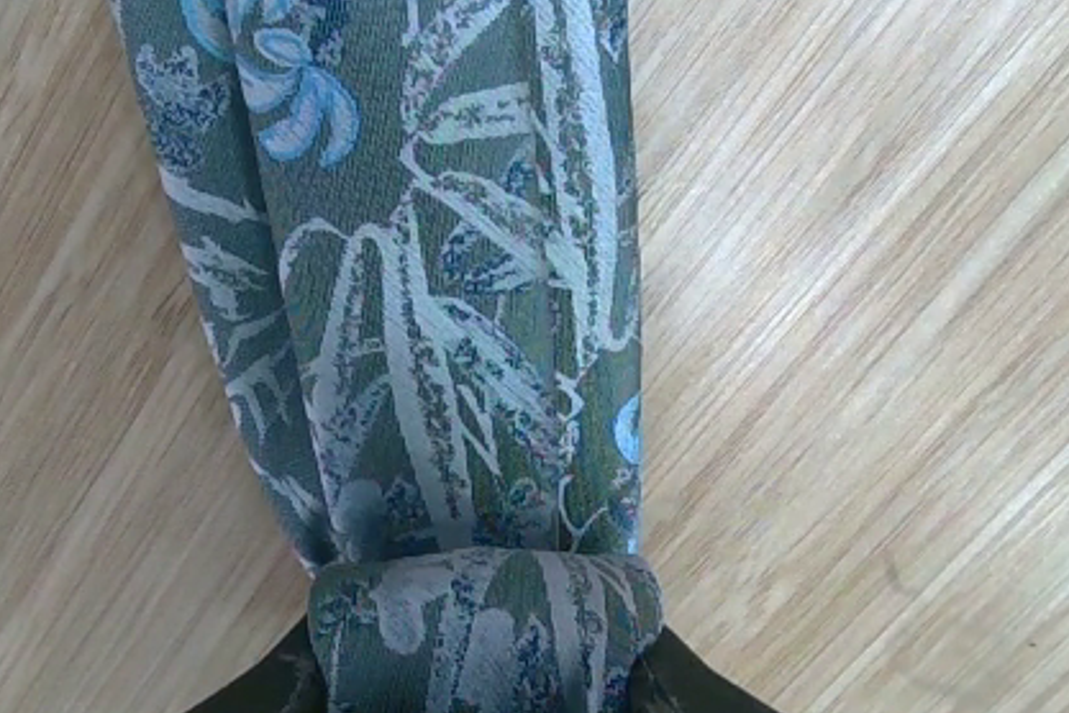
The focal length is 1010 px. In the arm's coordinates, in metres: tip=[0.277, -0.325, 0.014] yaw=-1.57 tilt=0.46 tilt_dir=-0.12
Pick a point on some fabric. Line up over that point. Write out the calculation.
Fabric: at (378, 34)
Where the gripper would land: (483, 576)
Gap right in the picture ≈ -0.011 m
Gap up in the picture ≈ 0.076 m
Picture right, in the arm's axes = (cos(yaw), sin(yaw)) = (cos(-1.57), sin(-1.57)) = (0.001, -1.000)
Picture up, in the arm's axes = (-sin(yaw), cos(yaw)) = (1.000, 0.001)
Move = gap right × picture right + gap up × picture up = -0.011 × (0.001, -1.000) + 0.076 × (1.000, 0.001) = (0.076, 0.011) m
Goal = tip + move = (0.277, -0.325) + (0.076, 0.011) = (0.353, -0.314) m
Distance to move = √(0.076² + 0.011²) = 0.077 m
Lined up already (within 0.02 m)? 0.077 ≥ 0.02, so no
